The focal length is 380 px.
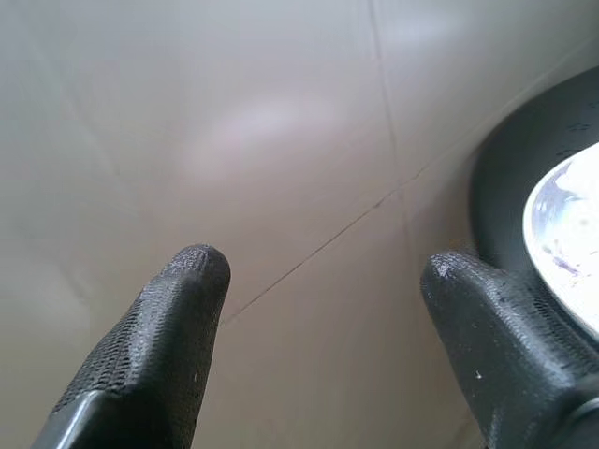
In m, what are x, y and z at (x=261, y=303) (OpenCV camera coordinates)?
(-0.030, 0.059, 0.281)

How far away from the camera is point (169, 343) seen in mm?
64

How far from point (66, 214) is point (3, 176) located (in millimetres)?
29

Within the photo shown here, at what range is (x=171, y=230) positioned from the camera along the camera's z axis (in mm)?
218

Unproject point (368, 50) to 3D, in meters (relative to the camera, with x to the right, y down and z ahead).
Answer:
(0.047, -0.124, 0.273)

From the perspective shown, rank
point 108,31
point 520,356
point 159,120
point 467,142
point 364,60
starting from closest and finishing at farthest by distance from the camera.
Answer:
point 520,356
point 108,31
point 159,120
point 364,60
point 467,142

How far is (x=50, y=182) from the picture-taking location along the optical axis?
173 mm

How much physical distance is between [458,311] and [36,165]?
0.179m

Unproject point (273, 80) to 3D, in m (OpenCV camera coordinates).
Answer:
(-0.018, -0.087, 0.232)

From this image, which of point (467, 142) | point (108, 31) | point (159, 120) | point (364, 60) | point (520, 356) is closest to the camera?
point (520, 356)

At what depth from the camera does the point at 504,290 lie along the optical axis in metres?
0.072

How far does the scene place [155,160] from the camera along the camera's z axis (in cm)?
20.0

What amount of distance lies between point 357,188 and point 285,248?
0.260 ft

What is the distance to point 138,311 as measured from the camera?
7.0cm

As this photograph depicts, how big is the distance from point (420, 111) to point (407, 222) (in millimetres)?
103

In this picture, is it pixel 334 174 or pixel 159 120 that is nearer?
pixel 159 120

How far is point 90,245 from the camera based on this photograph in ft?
0.631

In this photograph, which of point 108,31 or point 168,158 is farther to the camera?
point 168,158

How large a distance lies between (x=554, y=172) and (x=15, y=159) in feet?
0.983

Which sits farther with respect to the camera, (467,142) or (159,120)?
(467,142)

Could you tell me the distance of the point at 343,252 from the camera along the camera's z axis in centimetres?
32.5

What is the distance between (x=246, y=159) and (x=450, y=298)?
175 mm

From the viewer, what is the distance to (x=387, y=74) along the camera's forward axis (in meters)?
0.292
